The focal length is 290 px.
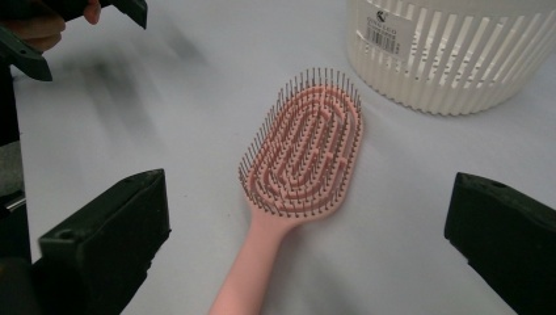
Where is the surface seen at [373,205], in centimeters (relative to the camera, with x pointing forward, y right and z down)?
(18.7, 6.3, 3.2)

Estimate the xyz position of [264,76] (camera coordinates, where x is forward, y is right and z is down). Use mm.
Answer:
(281, -13, -79)

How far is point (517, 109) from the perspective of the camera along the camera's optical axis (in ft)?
0.704

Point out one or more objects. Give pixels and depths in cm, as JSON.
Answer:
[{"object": "basket", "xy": [453, 59], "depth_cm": 17.8}, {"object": "small white sticker", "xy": [384, 32], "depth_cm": 19.2}]

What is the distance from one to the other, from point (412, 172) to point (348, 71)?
0.390ft

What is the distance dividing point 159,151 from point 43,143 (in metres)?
0.125

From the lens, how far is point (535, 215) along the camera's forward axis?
0.209ft

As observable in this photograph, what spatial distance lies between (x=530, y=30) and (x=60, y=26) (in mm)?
366

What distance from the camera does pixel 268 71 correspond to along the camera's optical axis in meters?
0.285

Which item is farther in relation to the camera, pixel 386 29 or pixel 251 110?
pixel 251 110

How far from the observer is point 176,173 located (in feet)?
0.743

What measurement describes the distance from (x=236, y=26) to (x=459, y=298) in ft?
1.110

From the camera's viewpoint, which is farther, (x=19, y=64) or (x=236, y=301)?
(x=19, y=64)

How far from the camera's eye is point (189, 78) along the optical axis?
0.298 meters

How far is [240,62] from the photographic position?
302 mm

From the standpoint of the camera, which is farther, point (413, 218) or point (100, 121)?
point (100, 121)

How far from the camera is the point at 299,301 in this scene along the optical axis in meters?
0.160

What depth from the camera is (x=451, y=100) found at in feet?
0.666
